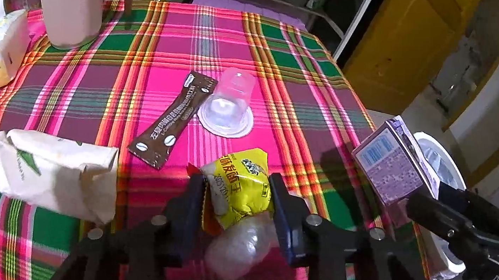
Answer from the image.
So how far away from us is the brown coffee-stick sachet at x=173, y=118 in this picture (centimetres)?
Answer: 15.2 cm
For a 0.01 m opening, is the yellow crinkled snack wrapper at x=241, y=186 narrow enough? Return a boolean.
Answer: false
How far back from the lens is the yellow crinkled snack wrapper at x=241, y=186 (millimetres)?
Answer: 106 mm
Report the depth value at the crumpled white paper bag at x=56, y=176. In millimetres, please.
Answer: 89 mm
